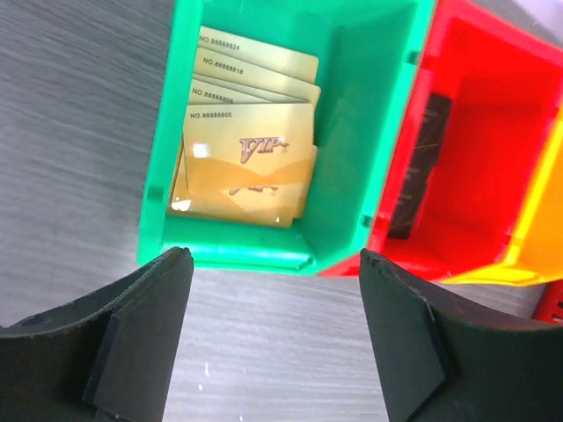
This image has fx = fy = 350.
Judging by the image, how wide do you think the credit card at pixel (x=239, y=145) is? 53 millimeters
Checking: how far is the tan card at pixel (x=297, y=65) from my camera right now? 230 millimeters
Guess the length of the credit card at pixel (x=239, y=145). 85 millimeters
